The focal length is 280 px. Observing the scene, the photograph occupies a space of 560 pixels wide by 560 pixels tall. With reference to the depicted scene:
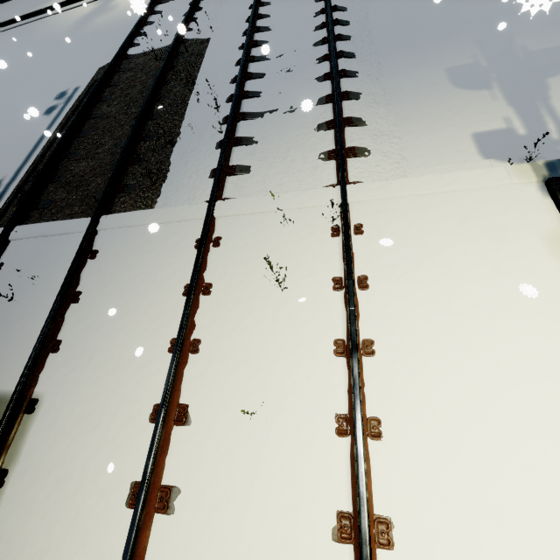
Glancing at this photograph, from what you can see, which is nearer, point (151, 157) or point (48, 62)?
point (151, 157)

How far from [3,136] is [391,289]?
476 inches

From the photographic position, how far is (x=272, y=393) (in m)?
3.05

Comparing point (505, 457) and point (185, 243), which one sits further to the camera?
point (185, 243)

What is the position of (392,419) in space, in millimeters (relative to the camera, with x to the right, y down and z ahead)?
(1085, 1347, 2703)

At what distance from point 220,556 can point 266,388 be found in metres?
1.45

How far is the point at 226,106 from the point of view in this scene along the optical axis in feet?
20.3

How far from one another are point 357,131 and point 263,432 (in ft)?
15.9

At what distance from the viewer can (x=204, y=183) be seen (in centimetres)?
507

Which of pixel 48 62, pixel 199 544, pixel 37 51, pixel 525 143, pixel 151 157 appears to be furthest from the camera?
pixel 37 51

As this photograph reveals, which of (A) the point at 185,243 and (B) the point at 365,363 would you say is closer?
(B) the point at 365,363

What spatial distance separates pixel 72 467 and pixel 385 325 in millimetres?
3875

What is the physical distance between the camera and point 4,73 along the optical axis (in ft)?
38.2

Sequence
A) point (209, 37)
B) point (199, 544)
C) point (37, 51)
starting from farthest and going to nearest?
1. point (37, 51)
2. point (209, 37)
3. point (199, 544)

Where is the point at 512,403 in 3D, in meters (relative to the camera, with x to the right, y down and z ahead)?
(2.12, 1.13, 2.56)

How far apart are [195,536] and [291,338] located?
2.06m

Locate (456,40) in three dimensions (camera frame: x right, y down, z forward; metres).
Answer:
(3.65, -4.95, 5.79)

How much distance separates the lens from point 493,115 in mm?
4594

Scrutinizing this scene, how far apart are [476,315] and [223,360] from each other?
9.37 feet

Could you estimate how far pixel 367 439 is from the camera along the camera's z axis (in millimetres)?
2662

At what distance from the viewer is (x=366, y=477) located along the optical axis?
7.90 feet

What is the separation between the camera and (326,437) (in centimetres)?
275

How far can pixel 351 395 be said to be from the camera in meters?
2.86
